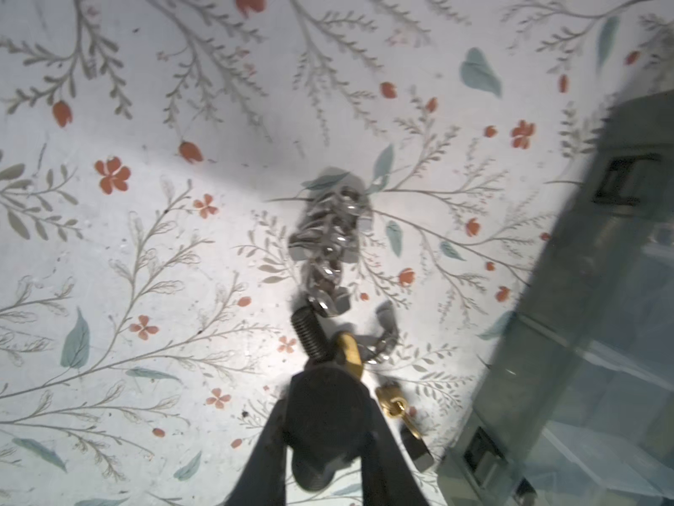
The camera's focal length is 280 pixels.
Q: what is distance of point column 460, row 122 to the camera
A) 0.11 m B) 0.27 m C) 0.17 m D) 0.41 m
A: C
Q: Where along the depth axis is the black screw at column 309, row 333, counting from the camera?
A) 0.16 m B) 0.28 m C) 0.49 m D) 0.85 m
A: A
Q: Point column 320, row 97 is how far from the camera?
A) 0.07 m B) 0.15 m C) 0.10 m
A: B
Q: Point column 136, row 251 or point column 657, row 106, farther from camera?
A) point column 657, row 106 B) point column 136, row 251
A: A
